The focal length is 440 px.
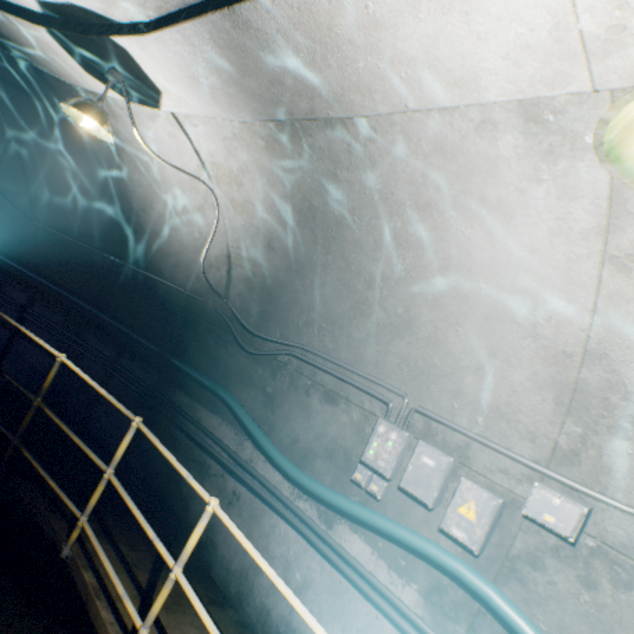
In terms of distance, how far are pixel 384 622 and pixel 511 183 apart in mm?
3078

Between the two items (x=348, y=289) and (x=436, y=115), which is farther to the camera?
(x=348, y=289)

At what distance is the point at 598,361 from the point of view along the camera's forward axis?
8.67ft

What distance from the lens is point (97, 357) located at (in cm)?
585

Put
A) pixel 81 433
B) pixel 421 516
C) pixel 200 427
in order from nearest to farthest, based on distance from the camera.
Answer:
1. pixel 421 516
2. pixel 200 427
3. pixel 81 433

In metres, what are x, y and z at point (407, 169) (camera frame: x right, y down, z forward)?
(0.56, -0.93, 3.01)

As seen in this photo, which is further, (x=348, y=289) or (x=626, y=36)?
(x=348, y=289)

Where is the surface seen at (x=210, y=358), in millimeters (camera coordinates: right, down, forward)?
(-1291, 511, 5186)

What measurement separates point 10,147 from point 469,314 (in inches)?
251

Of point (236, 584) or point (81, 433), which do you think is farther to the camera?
point (81, 433)

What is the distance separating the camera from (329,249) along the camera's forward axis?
13.2ft

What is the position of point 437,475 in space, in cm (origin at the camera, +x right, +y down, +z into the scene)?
(86, 115, 321)

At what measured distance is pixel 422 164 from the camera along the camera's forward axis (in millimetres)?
2892

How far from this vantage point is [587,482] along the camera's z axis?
273 cm

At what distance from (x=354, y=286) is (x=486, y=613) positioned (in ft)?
8.43

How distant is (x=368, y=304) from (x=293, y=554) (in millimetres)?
2333

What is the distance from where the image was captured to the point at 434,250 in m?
3.22

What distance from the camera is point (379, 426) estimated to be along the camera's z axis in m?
3.64

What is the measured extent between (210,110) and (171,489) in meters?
3.92

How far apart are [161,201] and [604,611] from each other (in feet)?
17.8

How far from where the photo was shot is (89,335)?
19.7ft

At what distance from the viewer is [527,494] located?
294cm

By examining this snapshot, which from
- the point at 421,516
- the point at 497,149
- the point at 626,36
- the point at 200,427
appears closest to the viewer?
the point at 626,36
